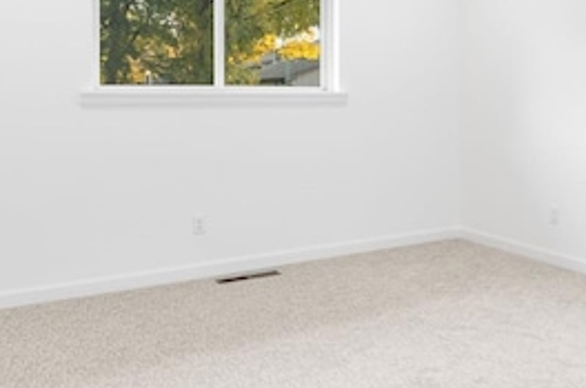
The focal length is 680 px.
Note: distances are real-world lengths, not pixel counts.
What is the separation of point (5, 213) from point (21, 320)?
56 cm

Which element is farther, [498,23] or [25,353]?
[498,23]

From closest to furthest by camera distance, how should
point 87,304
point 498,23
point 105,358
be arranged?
point 105,358, point 87,304, point 498,23

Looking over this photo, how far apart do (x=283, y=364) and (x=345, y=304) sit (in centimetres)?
82

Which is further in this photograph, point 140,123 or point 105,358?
point 140,123

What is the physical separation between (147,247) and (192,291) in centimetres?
38

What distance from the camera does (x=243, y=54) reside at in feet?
14.5

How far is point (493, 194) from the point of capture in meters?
4.79

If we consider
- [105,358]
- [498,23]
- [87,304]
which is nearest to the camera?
[105,358]

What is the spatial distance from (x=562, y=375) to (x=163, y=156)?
2.51m

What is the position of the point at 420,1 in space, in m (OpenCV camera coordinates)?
(0.94, -1.42, 4.77)

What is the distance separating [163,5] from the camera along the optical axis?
418cm

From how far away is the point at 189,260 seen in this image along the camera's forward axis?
168 inches

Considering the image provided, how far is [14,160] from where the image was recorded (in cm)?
379

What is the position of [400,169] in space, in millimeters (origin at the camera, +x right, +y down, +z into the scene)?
(792, -187, 4886)

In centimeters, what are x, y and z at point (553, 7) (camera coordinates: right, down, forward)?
(167, -119, 406)

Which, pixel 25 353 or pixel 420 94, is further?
pixel 420 94

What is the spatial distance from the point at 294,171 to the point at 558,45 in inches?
74.5

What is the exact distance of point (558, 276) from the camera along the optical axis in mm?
4031

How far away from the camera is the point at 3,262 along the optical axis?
3.84 meters

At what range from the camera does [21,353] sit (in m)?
3.20

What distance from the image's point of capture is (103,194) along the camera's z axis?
4004 millimetres

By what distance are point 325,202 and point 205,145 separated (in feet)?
3.02
